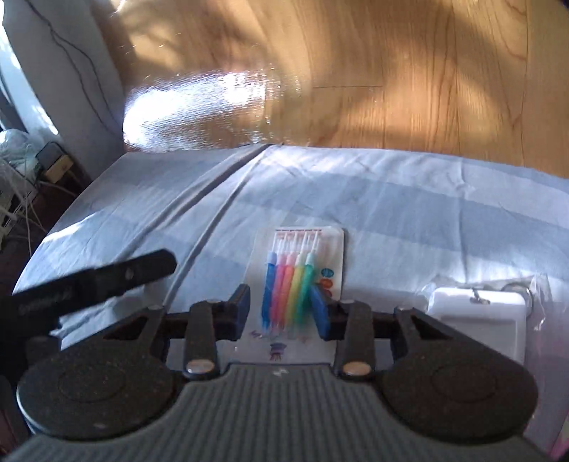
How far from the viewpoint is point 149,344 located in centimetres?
6.3

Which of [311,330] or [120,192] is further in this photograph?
[120,192]

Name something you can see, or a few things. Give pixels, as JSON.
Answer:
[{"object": "clear bag", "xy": [477, 312]}]

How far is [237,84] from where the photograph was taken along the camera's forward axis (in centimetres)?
36.1

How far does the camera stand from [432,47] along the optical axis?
0.217 meters

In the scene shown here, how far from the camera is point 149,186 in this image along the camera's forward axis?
327 mm

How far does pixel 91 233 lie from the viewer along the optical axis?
0.982ft

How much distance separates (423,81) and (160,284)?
0.365 meters

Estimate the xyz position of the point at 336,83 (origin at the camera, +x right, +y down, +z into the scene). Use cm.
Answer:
(7.8, -19.1, 30.7)

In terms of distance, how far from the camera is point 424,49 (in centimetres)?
22.4

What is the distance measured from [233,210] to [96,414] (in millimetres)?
218

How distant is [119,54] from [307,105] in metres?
0.442

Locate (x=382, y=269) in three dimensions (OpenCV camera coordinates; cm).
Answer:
(7.0, 2.8, 16.5)

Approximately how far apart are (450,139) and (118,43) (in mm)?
632

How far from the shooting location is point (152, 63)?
0.397m

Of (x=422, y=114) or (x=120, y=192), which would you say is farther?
(x=120, y=192)

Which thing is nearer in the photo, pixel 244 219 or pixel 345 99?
pixel 244 219

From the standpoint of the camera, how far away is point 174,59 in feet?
1.236
